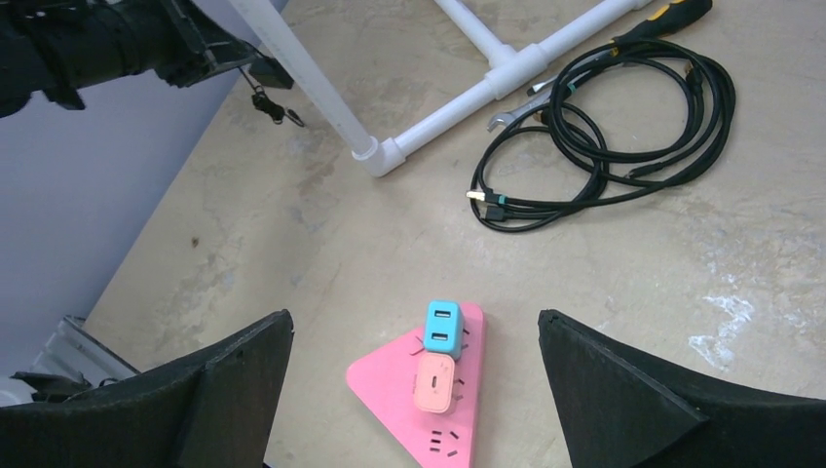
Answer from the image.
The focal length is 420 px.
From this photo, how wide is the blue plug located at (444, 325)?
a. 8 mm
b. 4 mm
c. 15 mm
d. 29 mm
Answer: d
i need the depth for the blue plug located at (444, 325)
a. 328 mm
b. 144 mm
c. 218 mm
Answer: a
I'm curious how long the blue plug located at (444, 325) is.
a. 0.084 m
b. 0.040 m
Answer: b
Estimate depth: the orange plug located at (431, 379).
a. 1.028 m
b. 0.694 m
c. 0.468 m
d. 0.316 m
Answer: d
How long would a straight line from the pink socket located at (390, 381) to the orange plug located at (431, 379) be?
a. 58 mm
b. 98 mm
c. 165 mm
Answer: a
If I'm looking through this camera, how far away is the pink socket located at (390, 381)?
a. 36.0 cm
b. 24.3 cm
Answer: a
